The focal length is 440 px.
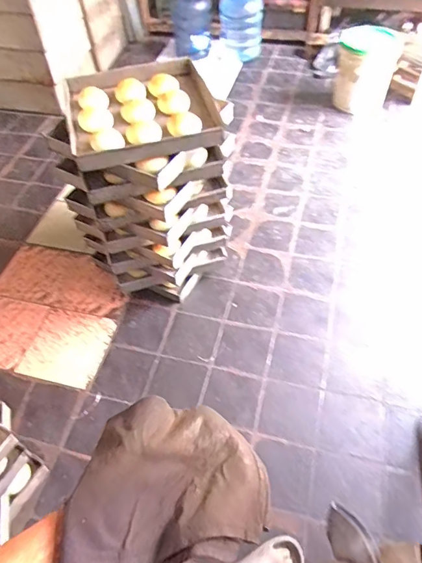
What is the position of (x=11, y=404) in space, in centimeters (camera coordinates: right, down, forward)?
(-72.6, 44.7, 158.9)

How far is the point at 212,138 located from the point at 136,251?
50.8cm

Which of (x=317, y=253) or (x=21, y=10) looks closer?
(x=317, y=253)

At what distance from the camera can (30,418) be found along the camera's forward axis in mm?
1587

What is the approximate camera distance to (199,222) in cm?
155.0

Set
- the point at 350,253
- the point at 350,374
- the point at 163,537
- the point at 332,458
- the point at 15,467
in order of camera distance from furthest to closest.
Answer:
1. the point at 350,253
2. the point at 350,374
3. the point at 332,458
4. the point at 15,467
5. the point at 163,537

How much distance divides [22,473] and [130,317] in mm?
671

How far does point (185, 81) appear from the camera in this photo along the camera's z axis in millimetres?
1494

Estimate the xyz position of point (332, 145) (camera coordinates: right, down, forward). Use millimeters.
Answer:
(655, -735, 2364)

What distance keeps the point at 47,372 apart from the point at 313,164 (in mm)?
1637

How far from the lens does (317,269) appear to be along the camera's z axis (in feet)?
6.275

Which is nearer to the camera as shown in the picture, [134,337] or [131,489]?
[131,489]

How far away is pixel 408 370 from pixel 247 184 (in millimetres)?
1192

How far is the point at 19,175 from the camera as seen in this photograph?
240.4 cm

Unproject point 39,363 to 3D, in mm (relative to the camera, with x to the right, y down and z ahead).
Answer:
(-661, 316, 1682)

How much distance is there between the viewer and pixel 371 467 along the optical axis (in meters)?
1.372

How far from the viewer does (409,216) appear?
2.090 metres

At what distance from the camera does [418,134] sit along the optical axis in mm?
2538

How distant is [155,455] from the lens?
454 millimetres

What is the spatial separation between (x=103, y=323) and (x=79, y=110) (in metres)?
0.806

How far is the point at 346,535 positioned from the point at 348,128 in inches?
91.75

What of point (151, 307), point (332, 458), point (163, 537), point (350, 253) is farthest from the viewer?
point (350, 253)
